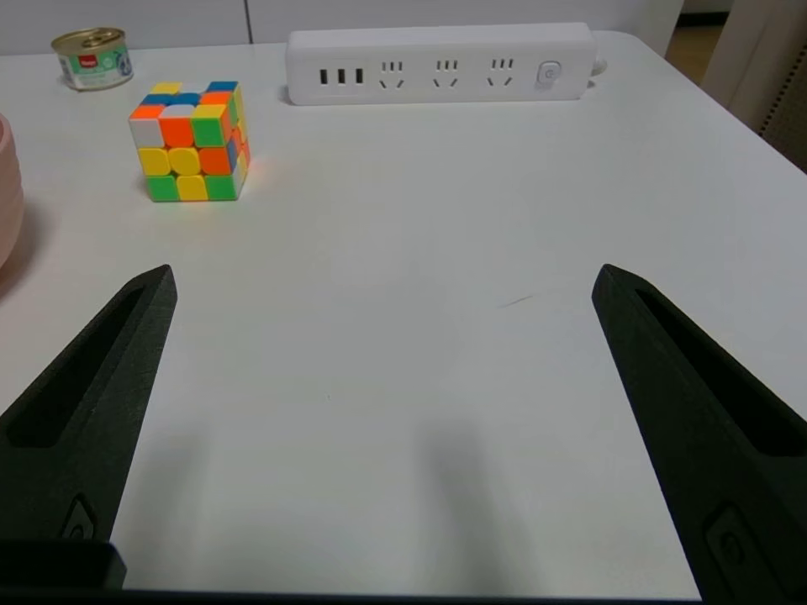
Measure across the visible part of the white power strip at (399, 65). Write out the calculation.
Actual size ≈ 24.3 cm
Endpoints: (285, 69), (599, 60)
Size in pixels = √((599 − 285)² + (69 − 60)²) = 314 px
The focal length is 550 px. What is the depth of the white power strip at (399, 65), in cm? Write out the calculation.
Depth = focal length × actual size / size in pixels = 550 × 24.3 / 314 = 42.6 cm
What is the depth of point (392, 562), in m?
0.180
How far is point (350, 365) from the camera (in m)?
0.245
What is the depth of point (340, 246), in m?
0.309
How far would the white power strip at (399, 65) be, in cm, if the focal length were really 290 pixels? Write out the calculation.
Depth = focal length × actual size / size in pixels = 290 × 24.3 / 314 = 22.4 cm
